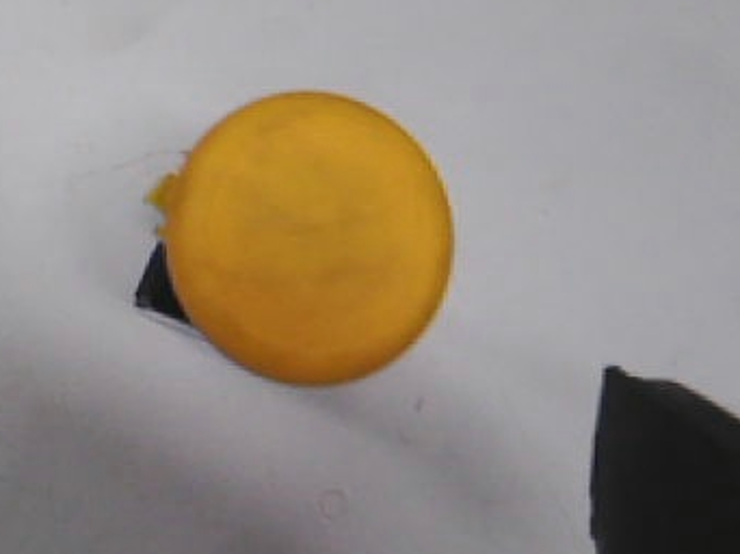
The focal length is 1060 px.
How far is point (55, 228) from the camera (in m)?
0.209
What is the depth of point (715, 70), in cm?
23.6
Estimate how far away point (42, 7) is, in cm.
21.5
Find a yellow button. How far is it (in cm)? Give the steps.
Location: (310, 234)
Opposite edges: (184, 160), (434, 315)
Apparent span = √((434 − 184)² + (315 − 160)²) = 294 px
Real span ≈ 3.9 cm
Distance from the camera = focal length × real span ÷ apparent span = 1060 × 3.9 ÷ 294 = 14.1 cm
